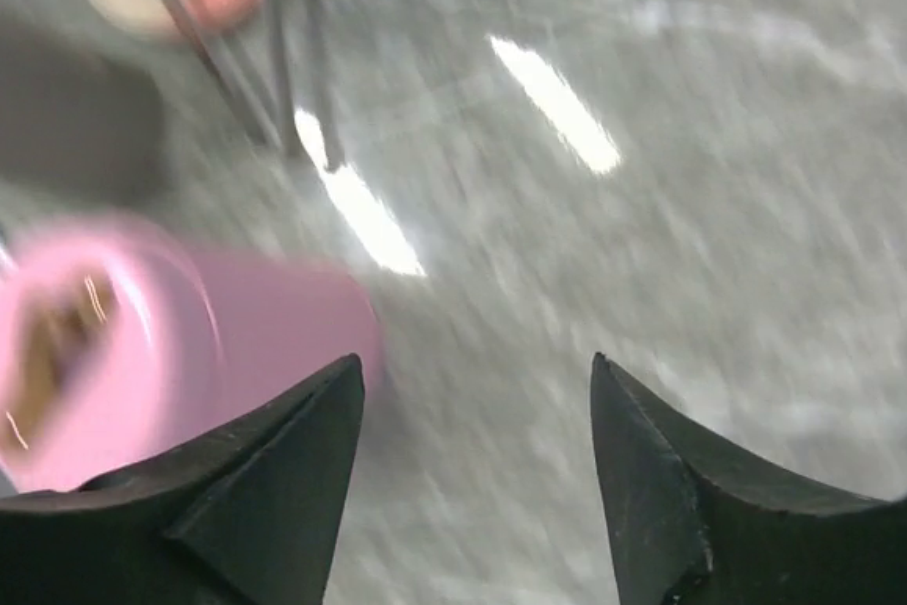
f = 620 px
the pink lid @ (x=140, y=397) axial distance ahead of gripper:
27 millimetres
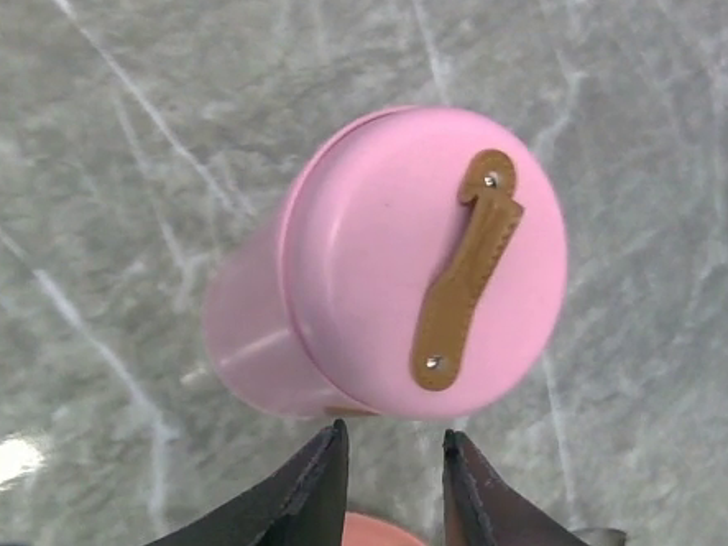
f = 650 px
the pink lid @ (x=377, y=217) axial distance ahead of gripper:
79 millimetres
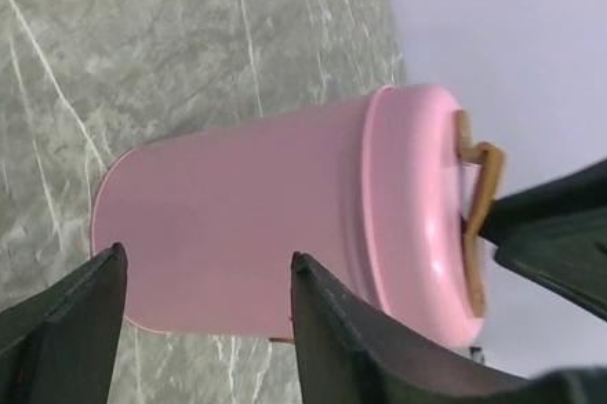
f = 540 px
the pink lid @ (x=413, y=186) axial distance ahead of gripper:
38 millimetres
